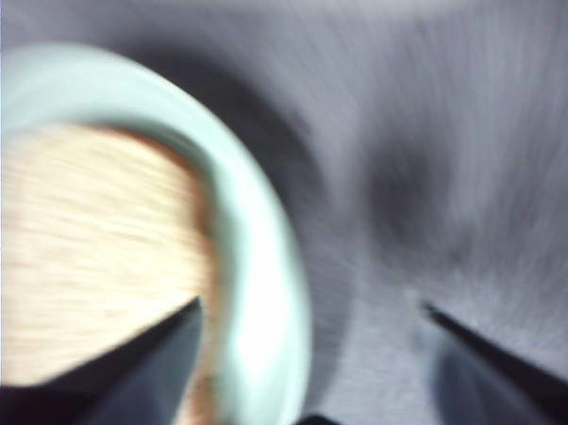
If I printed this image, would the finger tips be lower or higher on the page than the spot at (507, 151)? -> Lower.
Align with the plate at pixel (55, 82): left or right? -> Left.
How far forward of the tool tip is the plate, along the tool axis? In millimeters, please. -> 73 millimeters.
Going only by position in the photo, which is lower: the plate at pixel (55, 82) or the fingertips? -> The fingertips.
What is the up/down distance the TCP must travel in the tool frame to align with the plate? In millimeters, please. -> Up: 64 millimeters.
